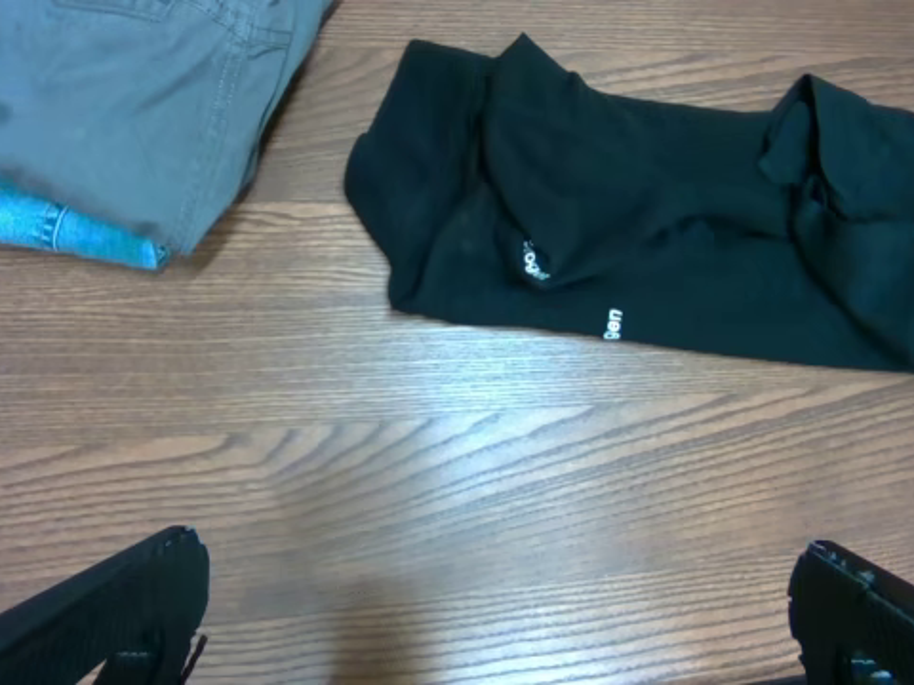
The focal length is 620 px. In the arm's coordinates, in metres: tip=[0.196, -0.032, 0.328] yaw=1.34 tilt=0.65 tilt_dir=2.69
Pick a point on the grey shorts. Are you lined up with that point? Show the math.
Grey shorts: at (96, 101)
Spot straight below the gripper: (420, 476)
Offset right in the picture ≈ -0.195 m
Offset up in the picture ≈ 0.212 m
Picture right, in the arm's axes = (cos(yaw), sin(yaw)) = (cos(1.34), sin(1.34)) = (0.229, 0.973)
Picture up, in the arm's axes = (-sin(yaw), cos(yaw)) = (-0.973, 0.229)
Move = offset right × picture right + offset up × picture up = -0.195 × (0.229, 0.973) + 0.212 × (-0.973, 0.229) = (-0.251, -0.141) m
Goal = tip + move = (0.196, -0.032) + (-0.251, -0.141) = (-0.055, -0.173) m
Length of the move = √((-0.251)² + (-0.141)²) = 0.288 m
Lined up (within 0.02 m)? 0.288 ≥ 0.02, so no
